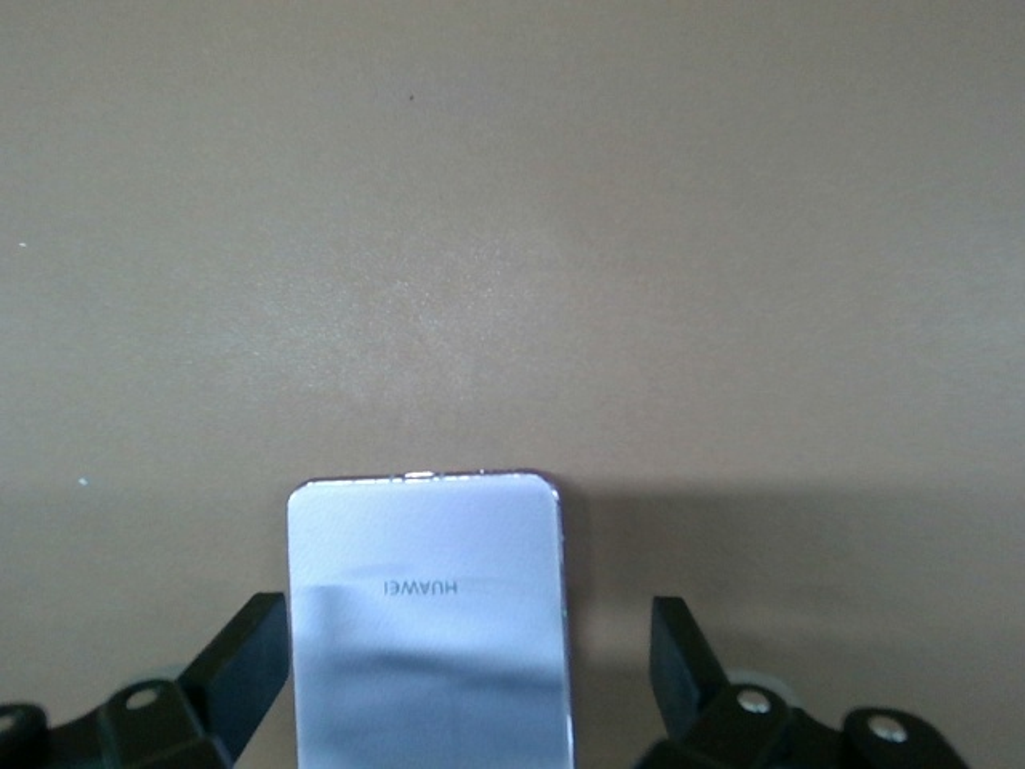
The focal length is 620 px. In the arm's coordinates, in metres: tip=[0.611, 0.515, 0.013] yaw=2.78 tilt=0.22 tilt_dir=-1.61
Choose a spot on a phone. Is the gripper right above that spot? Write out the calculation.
Phone: pixel (433, 649)
Spot straight below the gripper: (478, 606)
Offset right in the picture: about -0.013 m
Offset up in the picture: about -0.011 m
Picture right, in the arm's axes = (cos(yaw), sin(yaw)) = (cos(2.78), sin(2.78)) = (-0.935, 0.354)
Picture up, in the arm's axes = (-sin(yaw), cos(yaw)) = (-0.354, -0.935)
Move = offset right * picture right + offset up * picture up = -0.013 * (-0.935, 0.354) + (-0.011) * (-0.354, -0.935) = (0.016, 0.006) m
Target = tip + move = (0.611, 0.515) + (0.016, 0.006) = (0.627, 0.521) m
Length of the move = sqrt(0.016^2 + 0.006^2) = 0.017 m
Lined up (within 0.02 m)? 0.017 < 0.02, so yes
